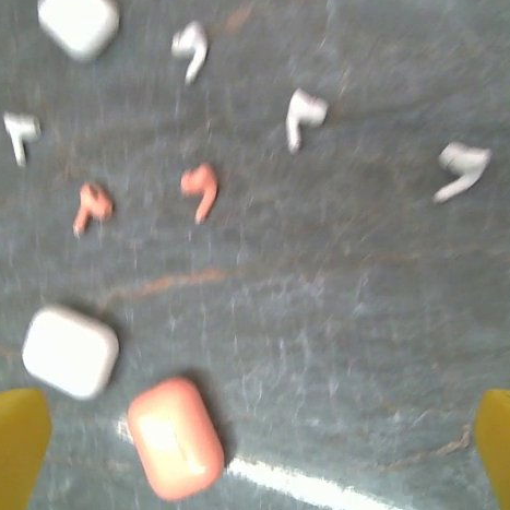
Q: Would tapping the white case at pixel (69, 351) from the right move it closer to the middle of the image?
A: no
Q: In photo terms, if a rope tied to the pink case at pixel (176, 438) is pulled rightwards, does the pink case at pixel (176, 438) move toward the centre or away from the centre?
A: toward the centre
